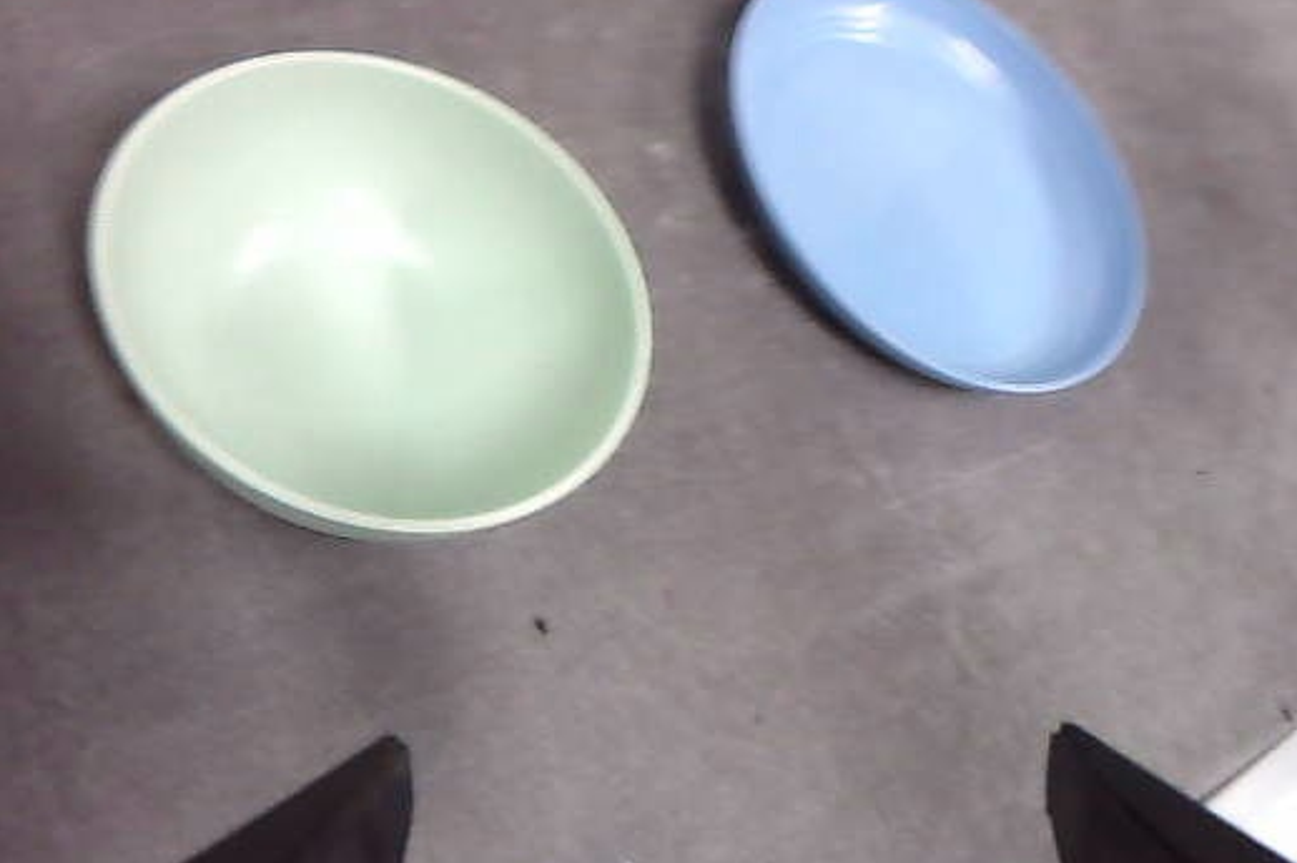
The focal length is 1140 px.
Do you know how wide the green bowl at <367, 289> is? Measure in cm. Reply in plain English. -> The width of the green bowl at <367, 289> is 13.8 centimeters.
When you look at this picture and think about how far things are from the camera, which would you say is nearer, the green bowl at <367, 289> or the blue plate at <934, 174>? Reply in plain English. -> Of the two, the green bowl at <367, 289> and the blue plate at <934, 174>, the one nearest the camera is the green bowl.
